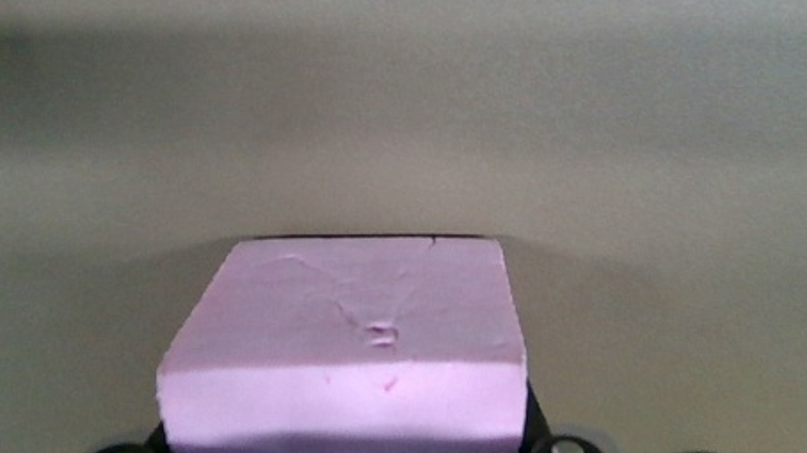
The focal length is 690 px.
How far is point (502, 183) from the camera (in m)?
0.171
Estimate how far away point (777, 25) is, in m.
0.159
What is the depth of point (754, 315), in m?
0.180
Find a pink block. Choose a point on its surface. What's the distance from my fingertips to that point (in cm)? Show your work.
Where the fingertips would meet: at (364, 381), depth ≈ 16.4 cm
Pink block: at (343, 375), depth ≈ 11.1 cm
Ahead = object depth − fingertip depth = 11.1 − 16.4 = -5.3 cm
Right of the fingertips ≈ 0.0 cm
Down from the fingertips ≈ -2.0 cm
Straight-line distance = √(ahead² + right² + down²) = √((-5.3)² + 0.0² + (-2.0)²) = 5.7 cm
